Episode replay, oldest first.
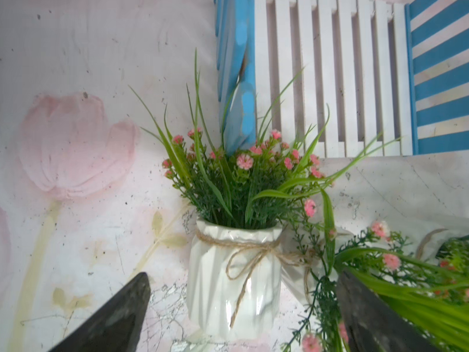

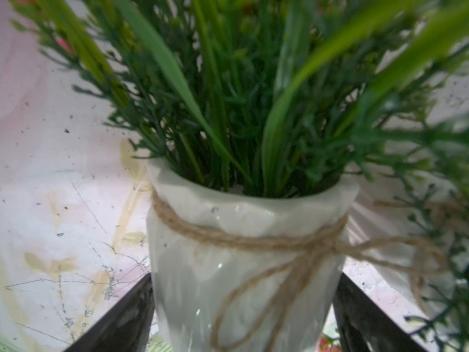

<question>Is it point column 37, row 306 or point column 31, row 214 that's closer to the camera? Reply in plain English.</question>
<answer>The nearer one is point column 31, row 214.</answer>
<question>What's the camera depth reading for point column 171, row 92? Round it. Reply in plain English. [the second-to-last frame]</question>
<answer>Point column 171, row 92 sits about 23 centimeters away.</answer>
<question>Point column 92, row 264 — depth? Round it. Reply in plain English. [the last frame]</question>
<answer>I'd say 16 centimeters.</answer>
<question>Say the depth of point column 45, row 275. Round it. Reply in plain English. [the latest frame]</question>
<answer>Looks like 16 centimeters.</answer>
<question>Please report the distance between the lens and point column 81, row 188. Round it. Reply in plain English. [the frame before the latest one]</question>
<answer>Depth: 22 centimeters.</answer>
